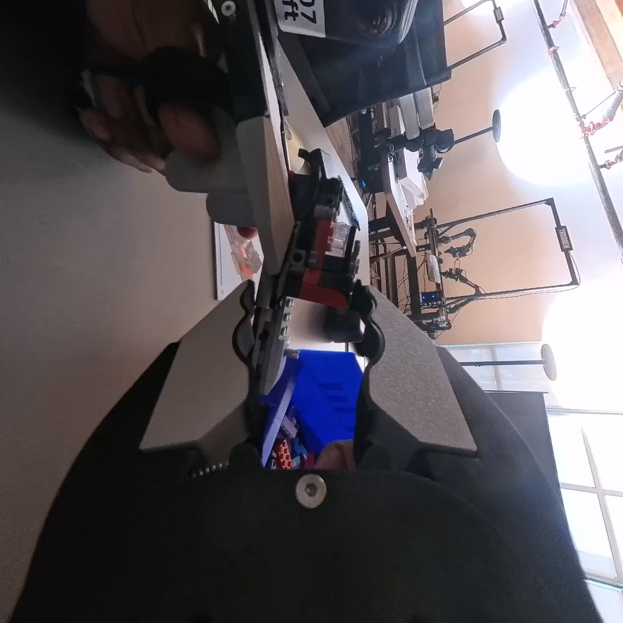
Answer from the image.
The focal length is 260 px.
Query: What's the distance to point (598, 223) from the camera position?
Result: 304.7 cm
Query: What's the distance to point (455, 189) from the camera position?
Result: 391.7 cm
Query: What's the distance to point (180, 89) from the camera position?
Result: 11.1 cm
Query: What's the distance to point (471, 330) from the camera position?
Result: 349.5 cm
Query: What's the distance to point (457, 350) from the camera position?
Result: 357.5 cm
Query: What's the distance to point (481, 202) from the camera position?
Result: 371.3 cm
